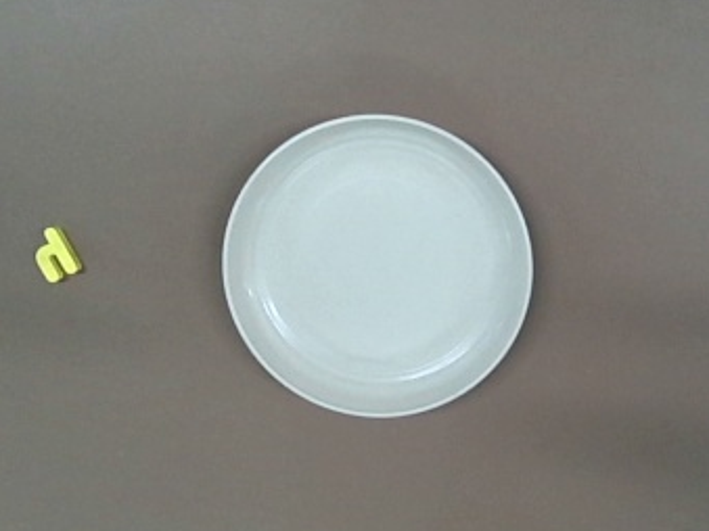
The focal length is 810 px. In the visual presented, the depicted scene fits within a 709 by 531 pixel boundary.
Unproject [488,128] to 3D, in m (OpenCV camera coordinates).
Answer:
(0.087, -0.088, 0.518)

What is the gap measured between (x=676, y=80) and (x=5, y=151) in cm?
44.0

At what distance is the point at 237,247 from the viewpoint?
0.535 m

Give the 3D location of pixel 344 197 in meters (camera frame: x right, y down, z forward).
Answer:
(-0.006, -0.044, 0.533)

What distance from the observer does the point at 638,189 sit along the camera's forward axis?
0.514 meters

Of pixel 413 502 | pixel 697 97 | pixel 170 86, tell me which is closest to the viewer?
pixel 697 97

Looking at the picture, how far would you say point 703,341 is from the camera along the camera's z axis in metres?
0.528

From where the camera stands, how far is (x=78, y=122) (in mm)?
551

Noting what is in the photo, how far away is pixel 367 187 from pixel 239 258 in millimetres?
95

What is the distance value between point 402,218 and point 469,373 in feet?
0.370

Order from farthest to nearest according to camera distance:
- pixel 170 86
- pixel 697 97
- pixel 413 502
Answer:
1. pixel 413 502
2. pixel 170 86
3. pixel 697 97

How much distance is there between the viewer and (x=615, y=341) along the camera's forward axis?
1.759 ft

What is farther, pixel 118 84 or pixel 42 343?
pixel 42 343

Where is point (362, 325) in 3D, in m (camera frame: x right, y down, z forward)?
(0.007, 0.041, 0.552)

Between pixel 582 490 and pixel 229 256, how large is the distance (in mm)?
296

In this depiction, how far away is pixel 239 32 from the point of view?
525 millimetres

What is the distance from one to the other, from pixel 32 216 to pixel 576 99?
0.369m

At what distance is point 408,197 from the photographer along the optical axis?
52.8 cm

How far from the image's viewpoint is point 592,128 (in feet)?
1.672

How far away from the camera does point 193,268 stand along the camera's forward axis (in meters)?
0.562

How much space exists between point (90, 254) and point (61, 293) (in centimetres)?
3.6

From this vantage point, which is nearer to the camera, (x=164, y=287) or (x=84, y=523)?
(x=164, y=287)

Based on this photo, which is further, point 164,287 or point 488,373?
point 164,287
